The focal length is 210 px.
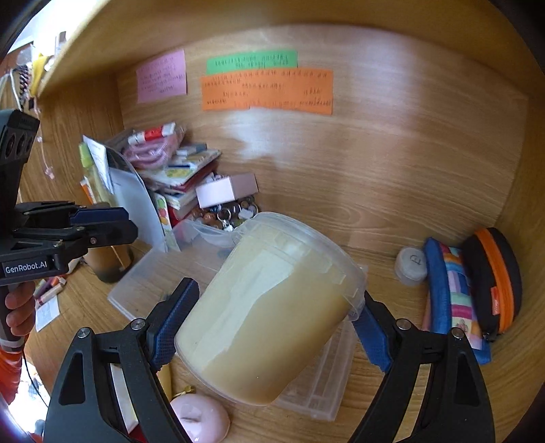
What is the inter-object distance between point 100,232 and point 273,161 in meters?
0.26

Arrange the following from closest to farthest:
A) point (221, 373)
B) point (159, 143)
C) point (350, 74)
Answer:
1. point (221, 373)
2. point (350, 74)
3. point (159, 143)

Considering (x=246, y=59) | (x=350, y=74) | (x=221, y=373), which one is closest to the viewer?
(x=221, y=373)

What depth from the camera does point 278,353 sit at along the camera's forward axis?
6.6 centimetres

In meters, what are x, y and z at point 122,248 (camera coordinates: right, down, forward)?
(-0.212, 0.032, 0.250)

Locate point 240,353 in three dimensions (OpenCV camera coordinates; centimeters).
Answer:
(-1.0, 4.4, 6.4)

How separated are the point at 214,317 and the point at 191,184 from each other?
26.4cm

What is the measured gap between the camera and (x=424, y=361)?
0.172 ft

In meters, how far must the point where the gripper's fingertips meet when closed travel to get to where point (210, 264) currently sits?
0.22

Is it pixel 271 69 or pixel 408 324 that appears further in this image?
pixel 271 69

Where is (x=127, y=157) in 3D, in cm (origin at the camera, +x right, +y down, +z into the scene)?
(-24.4, -12.0, 28.8)

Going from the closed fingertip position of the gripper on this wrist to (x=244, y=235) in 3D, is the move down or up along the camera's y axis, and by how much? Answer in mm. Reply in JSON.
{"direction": "up", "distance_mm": 33}

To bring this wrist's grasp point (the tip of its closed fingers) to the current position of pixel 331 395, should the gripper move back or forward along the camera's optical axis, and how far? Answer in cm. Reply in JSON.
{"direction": "forward", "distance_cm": 3.6}

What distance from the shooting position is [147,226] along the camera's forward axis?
0.33 m

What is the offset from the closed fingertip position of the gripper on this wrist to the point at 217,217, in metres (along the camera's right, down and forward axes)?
(-0.082, -0.050, 0.190)

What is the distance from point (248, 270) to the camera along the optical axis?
77 mm

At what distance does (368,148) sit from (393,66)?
122mm

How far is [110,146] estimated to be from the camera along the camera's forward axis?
309 millimetres

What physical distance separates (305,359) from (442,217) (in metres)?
0.32

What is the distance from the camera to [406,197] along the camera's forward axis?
26.1 centimetres

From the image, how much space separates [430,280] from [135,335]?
1.078 ft

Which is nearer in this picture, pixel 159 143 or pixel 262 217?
pixel 262 217

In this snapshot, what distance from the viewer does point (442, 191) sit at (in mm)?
227

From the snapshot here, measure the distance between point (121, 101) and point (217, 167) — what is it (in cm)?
31.8

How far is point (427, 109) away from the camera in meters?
0.18

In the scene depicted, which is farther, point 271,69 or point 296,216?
point 296,216

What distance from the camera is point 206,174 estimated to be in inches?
12.90
